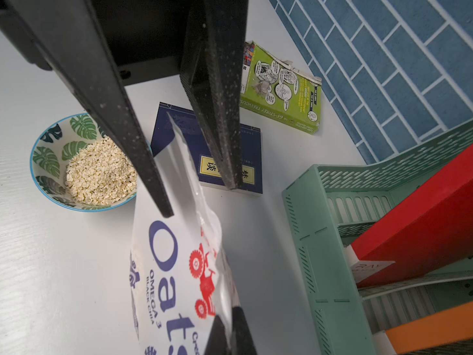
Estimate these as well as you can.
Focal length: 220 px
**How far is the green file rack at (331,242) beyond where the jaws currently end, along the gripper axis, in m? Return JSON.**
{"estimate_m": 0.158}

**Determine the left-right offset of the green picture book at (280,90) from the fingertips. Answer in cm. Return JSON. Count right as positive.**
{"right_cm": 11.1}

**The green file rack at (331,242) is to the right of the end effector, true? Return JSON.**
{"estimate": true}

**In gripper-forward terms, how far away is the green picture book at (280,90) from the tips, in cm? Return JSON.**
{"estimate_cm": 42.6}

